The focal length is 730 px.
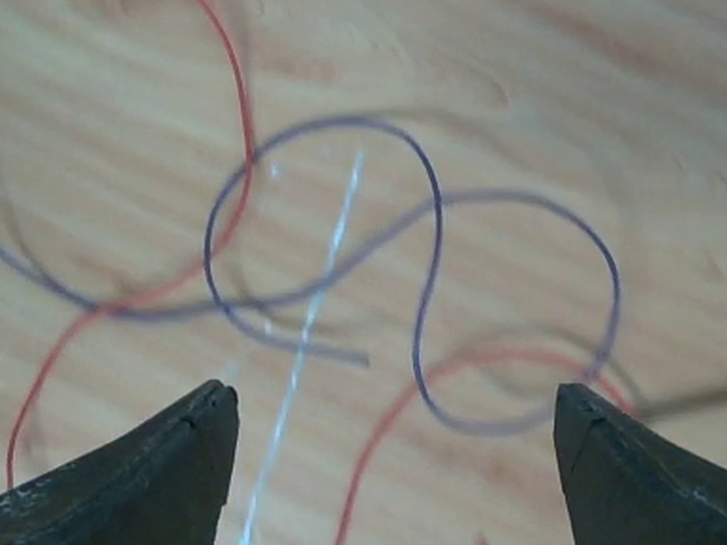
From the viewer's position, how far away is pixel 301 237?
9.98 inches

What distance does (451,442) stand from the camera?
246mm

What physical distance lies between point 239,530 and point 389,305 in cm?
9.6

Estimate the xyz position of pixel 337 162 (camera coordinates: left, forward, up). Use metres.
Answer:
(0.009, 0.252, 0.037)

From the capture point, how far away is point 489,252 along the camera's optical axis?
9.62 inches

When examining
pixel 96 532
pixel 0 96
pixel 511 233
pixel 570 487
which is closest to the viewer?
pixel 96 532

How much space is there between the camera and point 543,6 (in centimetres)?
24.2

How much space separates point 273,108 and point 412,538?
0.510 feet

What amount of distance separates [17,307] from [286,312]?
9.9 cm

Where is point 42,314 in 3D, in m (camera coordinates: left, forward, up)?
(0.115, 0.266, -0.015)

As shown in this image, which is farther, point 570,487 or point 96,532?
point 570,487

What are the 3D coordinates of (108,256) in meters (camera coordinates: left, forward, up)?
(0.090, 0.263, 0.005)

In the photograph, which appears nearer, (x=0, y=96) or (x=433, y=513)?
(x=433, y=513)

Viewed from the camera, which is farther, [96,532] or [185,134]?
[185,134]

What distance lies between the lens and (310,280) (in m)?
0.253

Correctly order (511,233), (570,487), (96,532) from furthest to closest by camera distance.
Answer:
1. (511,233)
2. (570,487)
3. (96,532)

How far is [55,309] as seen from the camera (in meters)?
0.266

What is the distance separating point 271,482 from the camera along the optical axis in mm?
254

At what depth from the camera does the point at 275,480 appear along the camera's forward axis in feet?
0.834

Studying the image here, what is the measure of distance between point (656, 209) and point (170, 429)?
182mm

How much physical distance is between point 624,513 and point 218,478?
0.237 ft

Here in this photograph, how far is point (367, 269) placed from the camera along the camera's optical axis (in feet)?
0.821

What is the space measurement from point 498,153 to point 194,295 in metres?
0.116
